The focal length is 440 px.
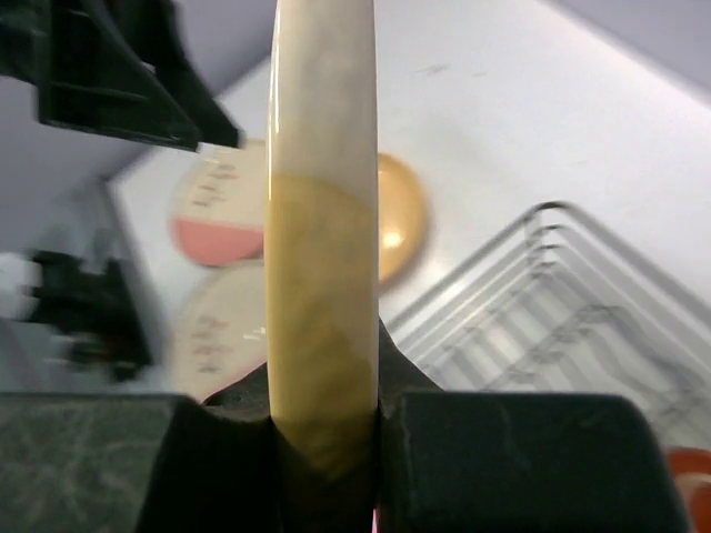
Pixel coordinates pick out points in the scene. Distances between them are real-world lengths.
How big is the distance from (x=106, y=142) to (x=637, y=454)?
887 mm

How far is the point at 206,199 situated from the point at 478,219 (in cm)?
40.5

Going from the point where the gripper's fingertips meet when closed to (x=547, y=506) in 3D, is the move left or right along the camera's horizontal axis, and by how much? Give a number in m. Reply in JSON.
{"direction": "right", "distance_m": 0.018}

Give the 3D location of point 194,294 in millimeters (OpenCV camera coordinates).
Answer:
(-235, 42, 604)

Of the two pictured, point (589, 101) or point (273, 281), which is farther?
point (589, 101)

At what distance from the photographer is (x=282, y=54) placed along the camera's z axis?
0.216 feet

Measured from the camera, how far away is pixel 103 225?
71.8 cm

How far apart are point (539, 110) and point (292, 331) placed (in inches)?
22.18

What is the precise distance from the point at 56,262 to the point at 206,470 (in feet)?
2.051

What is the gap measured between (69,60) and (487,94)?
47.4 cm

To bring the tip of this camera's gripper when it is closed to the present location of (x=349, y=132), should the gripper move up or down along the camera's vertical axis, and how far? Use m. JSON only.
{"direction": "up", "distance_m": 0.038}

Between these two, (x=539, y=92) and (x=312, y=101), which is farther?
(x=539, y=92)

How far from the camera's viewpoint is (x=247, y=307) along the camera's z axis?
572 millimetres

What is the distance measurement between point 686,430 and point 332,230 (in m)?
0.449

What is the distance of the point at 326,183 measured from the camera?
6.4 centimetres

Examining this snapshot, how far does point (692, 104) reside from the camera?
1.576ft

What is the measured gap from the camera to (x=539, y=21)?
589 millimetres

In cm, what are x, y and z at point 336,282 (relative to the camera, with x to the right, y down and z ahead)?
(-0.4, 0.3, 6.4)

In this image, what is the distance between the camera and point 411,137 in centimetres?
58.5

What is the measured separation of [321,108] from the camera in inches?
2.53

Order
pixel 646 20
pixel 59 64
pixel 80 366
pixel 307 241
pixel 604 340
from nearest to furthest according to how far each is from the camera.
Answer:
pixel 307 241, pixel 59 64, pixel 604 340, pixel 646 20, pixel 80 366

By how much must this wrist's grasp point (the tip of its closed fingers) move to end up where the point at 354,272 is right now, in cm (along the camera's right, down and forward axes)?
(0.4, -1.7, -8.4)

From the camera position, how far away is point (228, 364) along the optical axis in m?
0.550

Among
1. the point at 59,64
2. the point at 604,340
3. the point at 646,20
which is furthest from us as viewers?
the point at 646,20

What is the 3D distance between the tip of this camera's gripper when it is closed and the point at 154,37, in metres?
0.298

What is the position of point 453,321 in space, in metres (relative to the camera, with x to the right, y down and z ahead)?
(0.098, 0.063, 0.478)

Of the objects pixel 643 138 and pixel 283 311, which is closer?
pixel 283 311
